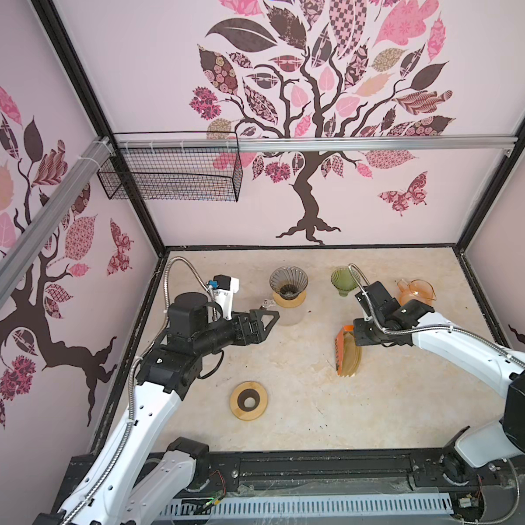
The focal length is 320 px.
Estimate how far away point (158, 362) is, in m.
0.511
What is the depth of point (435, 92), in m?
0.857
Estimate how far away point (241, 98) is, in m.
0.855
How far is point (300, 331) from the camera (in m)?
1.005
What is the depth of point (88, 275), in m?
0.840
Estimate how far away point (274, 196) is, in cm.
110.3
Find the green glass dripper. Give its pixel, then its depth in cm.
(345, 279), 106.8 cm
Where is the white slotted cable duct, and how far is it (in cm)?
(433, 502), 72.2 cm
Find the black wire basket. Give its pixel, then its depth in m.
(141, 165), 0.959 m
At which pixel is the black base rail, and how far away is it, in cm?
(274, 473), 76.2 cm
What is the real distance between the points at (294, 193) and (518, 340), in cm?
86.2
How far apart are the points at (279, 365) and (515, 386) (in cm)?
62.2
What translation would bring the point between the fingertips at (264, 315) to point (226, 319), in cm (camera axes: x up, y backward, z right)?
0.2, 8.4, -6.7
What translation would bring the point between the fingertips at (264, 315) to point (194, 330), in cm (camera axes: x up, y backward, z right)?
-0.5, 17.6, -10.1
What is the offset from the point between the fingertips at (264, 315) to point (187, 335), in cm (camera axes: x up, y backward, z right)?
-1.2, 18.9, -11.0
